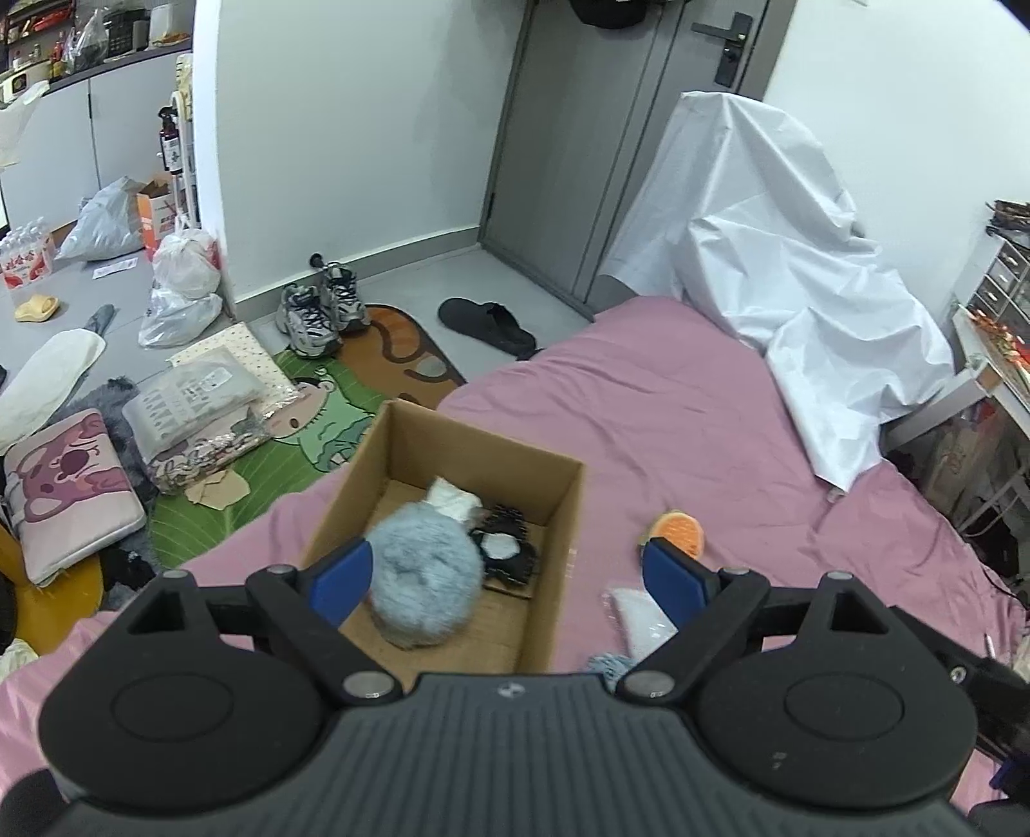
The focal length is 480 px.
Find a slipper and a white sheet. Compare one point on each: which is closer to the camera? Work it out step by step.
Slipper: pixel (491, 324), depth ≈ 127.4 cm
White sheet: pixel (741, 222), depth ≈ 68.3 cm
Depths: 68.3 < 127.4
Answer: white sheet
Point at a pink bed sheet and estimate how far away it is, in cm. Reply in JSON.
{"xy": [674, 416], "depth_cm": 53.5}
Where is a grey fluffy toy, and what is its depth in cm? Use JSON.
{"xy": [427, 568], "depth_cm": 29.9}
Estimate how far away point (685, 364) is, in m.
0.608
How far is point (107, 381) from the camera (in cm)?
93.6
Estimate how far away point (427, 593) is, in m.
0.290
